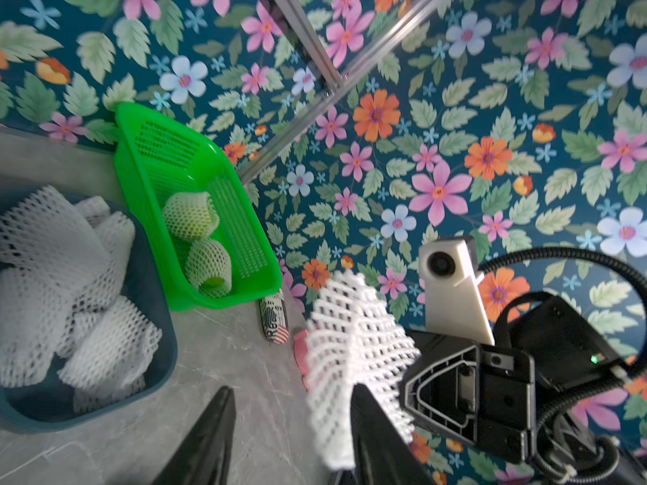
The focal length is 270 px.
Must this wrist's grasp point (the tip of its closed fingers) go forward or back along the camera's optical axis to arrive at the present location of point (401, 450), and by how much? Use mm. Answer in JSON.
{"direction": "back", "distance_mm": 29}

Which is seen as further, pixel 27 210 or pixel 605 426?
pixel 605 426

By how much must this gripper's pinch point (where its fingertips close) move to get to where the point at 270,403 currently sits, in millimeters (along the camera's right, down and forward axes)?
(-92, 234, 407)

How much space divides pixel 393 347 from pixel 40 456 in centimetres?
33.2

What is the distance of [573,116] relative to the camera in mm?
598

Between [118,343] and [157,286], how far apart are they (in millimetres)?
75

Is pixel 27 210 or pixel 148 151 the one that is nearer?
pixel 27 210

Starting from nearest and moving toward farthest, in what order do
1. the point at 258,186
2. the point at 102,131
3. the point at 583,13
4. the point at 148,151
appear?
1. the point at 102,131
2. the point at 148,151
3. the point at 583,13
4. the point at 258,186

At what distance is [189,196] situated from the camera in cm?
47.2

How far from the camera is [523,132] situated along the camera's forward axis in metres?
0.624

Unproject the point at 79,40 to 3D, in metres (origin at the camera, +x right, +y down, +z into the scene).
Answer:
(-0.326, -0.254, 0.333)

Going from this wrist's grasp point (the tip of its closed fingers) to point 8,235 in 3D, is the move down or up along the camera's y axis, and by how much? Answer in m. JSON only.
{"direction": "up", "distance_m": 0.058}

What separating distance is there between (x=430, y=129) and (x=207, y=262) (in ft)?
1.908

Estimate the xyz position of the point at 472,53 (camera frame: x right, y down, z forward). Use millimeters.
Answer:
(325, -393, 639)

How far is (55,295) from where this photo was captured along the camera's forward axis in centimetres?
25.0

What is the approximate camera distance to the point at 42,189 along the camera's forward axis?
0.883 ft

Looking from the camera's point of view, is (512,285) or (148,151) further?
(512,285)

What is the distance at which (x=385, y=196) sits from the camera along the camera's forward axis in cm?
72.4

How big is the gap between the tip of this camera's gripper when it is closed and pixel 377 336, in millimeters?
83

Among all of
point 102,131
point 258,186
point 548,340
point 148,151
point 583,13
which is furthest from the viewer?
point 258,186

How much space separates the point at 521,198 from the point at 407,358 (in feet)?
2.009

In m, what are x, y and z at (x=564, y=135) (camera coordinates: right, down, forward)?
(0.486, -0.205, 0.605)

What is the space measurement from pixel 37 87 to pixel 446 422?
595 millimetres

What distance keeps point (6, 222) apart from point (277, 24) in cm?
48.5

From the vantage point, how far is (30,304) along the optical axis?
0.228m

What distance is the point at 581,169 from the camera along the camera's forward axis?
0.602 m

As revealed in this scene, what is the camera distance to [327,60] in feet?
1.940
